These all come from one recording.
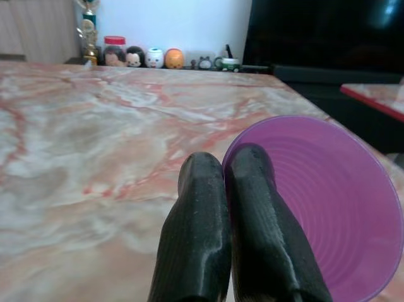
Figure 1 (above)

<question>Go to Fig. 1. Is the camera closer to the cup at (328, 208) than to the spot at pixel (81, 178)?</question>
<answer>Yep.</answer>
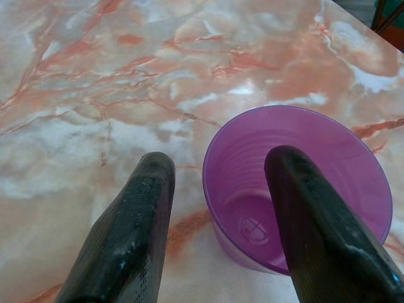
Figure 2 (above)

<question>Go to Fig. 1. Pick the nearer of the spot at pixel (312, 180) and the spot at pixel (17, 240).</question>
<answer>The spot at pixel (312, 180).</answer>
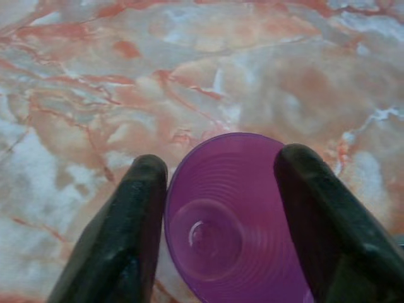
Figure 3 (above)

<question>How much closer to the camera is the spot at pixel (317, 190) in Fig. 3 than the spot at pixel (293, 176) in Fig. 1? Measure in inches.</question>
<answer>2.5 in.</answer>
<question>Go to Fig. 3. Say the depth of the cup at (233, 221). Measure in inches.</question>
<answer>Roughly 6.3 in.</answer>
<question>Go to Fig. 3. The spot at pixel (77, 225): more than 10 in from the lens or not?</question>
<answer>Nope.</answer>
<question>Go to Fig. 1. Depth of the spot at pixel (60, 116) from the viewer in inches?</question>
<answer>Roughly 18.1 in.</answer>
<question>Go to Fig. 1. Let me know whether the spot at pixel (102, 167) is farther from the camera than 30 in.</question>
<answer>Nope.</answer>
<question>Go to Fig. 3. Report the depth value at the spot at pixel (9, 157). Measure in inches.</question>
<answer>Roughly 7.2 in.</answer>
